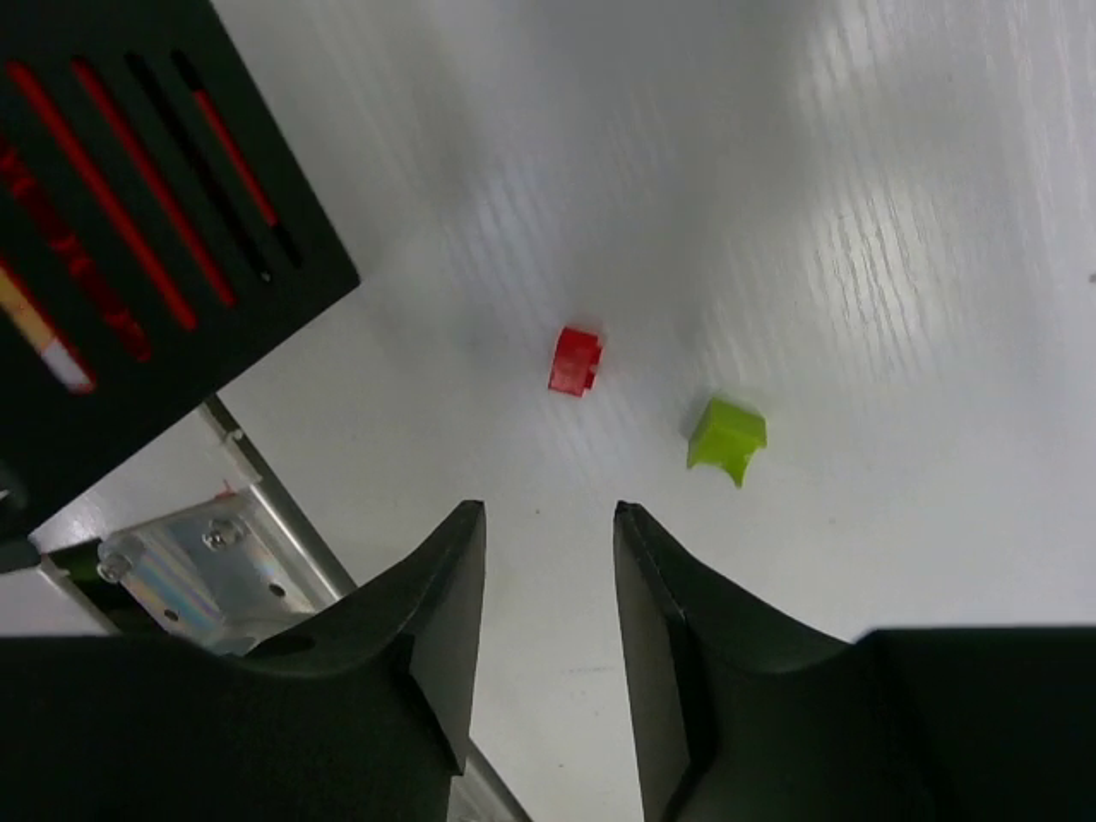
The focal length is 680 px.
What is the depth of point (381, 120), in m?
0.161
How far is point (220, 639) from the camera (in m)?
0.237
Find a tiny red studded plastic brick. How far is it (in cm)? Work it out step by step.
Position in the image: (576, 360)
Edge pixels: (568, 392), (583, 331)
Span in the image = √((583 − 568)² + (392 − 331)²) = 63 px
Actual span ≈ 1.7 cm
Distance from the camera = focal length × actual span / span in the image = 680 × 1.7 / 63 = 18.3 cm
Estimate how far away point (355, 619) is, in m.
0.084
